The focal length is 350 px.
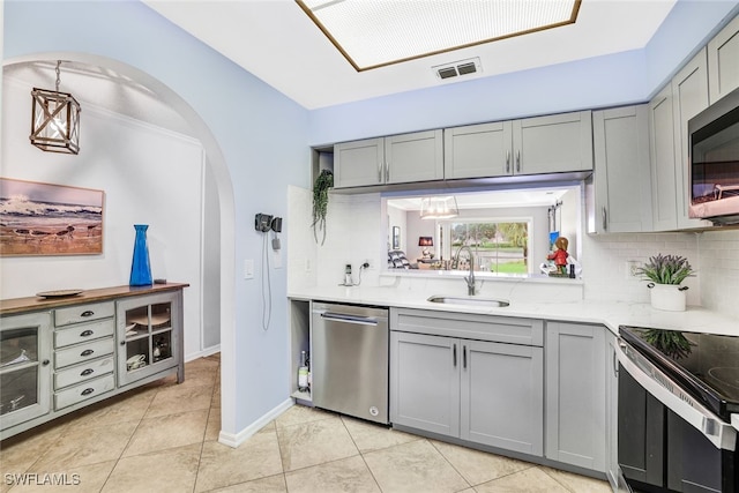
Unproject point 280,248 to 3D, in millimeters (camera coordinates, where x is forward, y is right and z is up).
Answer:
(2715, -698, -18)

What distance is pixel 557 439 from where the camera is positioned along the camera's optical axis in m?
2.02

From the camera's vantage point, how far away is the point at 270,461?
213cm

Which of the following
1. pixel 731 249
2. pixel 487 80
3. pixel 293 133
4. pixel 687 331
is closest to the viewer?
pixel 687 331

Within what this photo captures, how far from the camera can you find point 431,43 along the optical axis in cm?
209

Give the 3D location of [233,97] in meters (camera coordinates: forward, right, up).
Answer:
(2.31, -0.90, 0.99)

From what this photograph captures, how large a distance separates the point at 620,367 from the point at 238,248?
2.25 m

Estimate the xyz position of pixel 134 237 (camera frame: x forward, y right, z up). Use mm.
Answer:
(3393, -2290, 90)

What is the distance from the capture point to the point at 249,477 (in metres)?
1.98

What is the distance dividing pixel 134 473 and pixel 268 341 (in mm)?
1040

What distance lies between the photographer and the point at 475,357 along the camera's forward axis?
86.3 inches

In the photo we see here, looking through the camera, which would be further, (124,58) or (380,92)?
(380,92)

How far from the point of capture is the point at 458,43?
210 cm

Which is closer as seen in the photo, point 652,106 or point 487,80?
point 652,106

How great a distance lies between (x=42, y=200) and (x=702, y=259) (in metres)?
4.76

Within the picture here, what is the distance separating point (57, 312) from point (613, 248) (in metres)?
3.90

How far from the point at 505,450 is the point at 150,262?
3483 mm

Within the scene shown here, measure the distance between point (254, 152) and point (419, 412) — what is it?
7.00 feet

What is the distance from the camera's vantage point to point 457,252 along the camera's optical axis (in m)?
2.95

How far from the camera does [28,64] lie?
7.57ft

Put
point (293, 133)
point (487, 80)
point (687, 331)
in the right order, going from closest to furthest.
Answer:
1. point (687, 331)
2. point (487, 80)
3. point (293, 133)

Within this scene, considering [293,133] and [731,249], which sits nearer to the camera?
[731,249]

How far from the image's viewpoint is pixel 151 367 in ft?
10.0
